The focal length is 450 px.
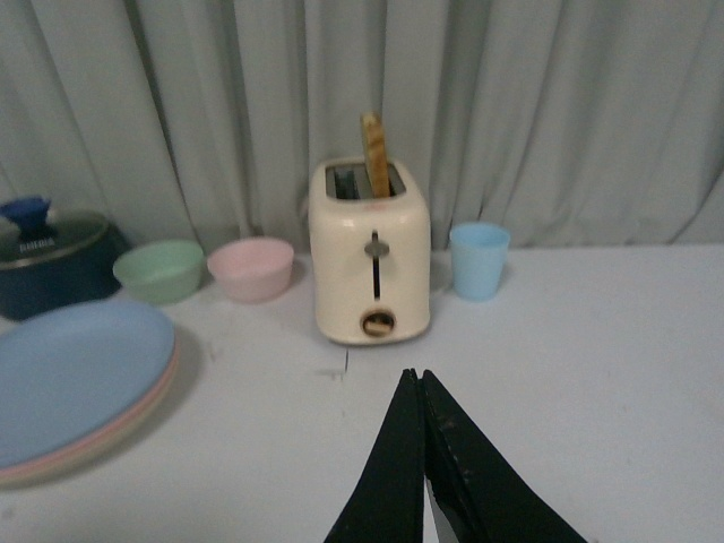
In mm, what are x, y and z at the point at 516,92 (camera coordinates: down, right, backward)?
(-235, 195, -568)

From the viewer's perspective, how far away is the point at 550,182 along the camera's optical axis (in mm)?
641

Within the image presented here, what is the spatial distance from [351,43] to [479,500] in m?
0.572

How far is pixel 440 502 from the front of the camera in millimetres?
78

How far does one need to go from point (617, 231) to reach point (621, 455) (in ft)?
1.386

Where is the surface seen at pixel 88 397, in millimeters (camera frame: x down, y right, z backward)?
(122, -277, -452)

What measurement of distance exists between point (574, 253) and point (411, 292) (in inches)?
14.02

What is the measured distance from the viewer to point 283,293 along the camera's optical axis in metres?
0.625

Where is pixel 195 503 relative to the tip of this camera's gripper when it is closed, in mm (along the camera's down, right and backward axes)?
(159, -141, -256)

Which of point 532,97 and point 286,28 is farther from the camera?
point 532,97

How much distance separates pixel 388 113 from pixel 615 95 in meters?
0.292

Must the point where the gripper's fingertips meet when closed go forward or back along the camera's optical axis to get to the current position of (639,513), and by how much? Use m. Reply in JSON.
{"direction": "forward", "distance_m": 0.240}

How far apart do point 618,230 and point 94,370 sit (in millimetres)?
741

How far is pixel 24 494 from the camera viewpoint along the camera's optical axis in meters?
0.370

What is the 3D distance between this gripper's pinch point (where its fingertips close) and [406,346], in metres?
0.422

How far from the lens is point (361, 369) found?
48.5cm

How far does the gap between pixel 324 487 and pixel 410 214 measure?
0.263 metres

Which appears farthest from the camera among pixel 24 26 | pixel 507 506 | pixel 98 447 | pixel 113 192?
pixel 113 192

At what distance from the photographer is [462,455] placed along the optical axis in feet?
0.233

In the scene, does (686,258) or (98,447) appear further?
(686,258)

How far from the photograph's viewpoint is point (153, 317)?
1.697 feet

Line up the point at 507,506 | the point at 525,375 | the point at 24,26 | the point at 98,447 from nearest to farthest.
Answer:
the point at 507,506 → the point at 98,447 → the point at 525,375 → the point at 24,26

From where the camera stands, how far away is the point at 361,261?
0.453 meters

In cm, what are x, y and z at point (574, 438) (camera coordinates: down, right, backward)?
(14.5, 19.0, -40.2)

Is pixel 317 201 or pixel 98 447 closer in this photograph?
pixel 98 447

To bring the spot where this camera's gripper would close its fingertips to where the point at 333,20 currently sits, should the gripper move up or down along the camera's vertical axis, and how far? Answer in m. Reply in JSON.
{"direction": "up", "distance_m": 0.322}

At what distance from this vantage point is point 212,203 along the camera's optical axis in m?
0.664
